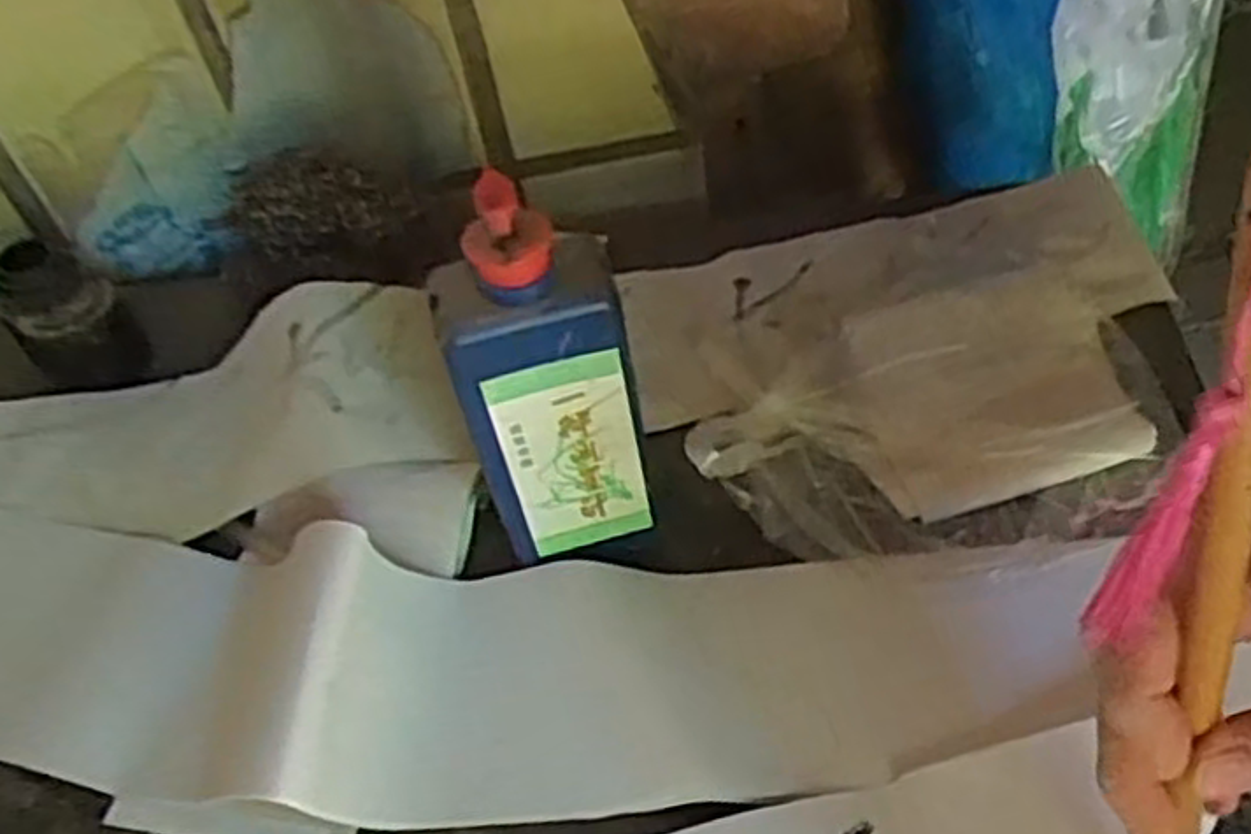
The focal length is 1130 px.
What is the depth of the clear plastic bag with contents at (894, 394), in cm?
45.0
